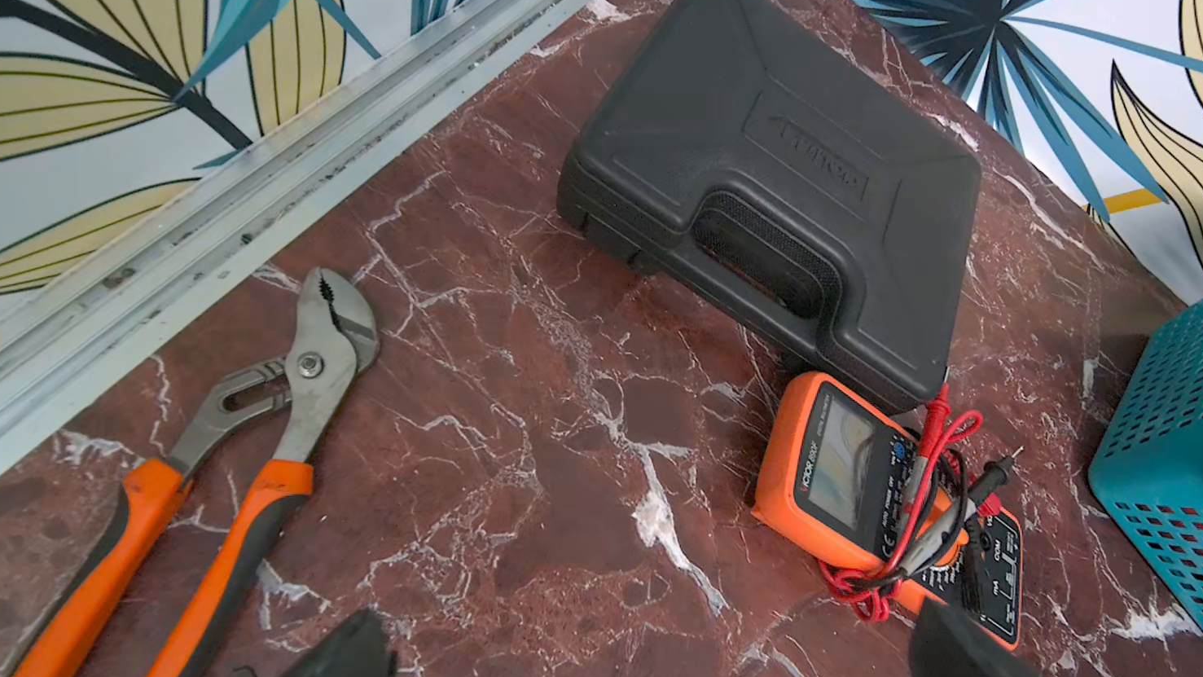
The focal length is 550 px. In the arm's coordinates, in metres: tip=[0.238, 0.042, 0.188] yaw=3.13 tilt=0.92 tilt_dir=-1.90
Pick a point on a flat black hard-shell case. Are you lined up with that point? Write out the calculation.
Flat black hard-shell case: pixel (769, 172)
Going straight down, the gripper lands at: (504, 585)
Gap right in the picture ≈ 0.114 m
Gap up in the picture ≈ 0.194 m
Picture right, in the arm's axes = (cos(yaw), sin(yaw)) = (cos(3.13), sin(3.13)) = (-1.000, 0.012)
Picture up, in the arm's axes = (-sin(yaw), cos(yaw)) = (-0.012, -1.000)
Move = gap right × picture right + gap up × picture up = 0.114 × (-1.000, 0.012) + 0.194 × (-0.012, -1.000) = (-0.116, -0.193) m
Goal = tip + move = (0.238, 0.042) + (-0.116, -0.193) = (0.122, -0.151) m
Length of the move = √((-0.116)² + (-0.193)²) = 0.225 m
Lined up (within 0.02 m)? 0.225 ≥ 0.02, so no
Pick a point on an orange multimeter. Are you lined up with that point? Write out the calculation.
Orange multimeter: pixel (871, 502)
Going straight down, the gripper lands at: (504, 585)
Gap right in the picture ≈ 0.173 m
Gap up in the picture ≈ 0.035 m
Picture right, in the arm's axes = (cos(yaw), sin(yaw)) = (cos(3.13), sin(3.13)) = (-1.000, 0.012)
Picture up, in the arm's axes = (-sin(yaw), cos(yaw)) = (-0.012, -1.000)
Move = gap right × picture right + gap up × picture up = 0.173 × (-1.000, 0.012) + 0.035 × (-0.012, -1.000) = (-0.173, -0.033) m
Goal = tip + move = (0.238, 0.042) + (-0.173, -0.033) = (0.065, 0.009) m
Length of the move = √((-0.173)² + (-0.033)²) = 0.176 m
Lined up (within 0.02 m)? 0.176 ≥ 0.02, so no
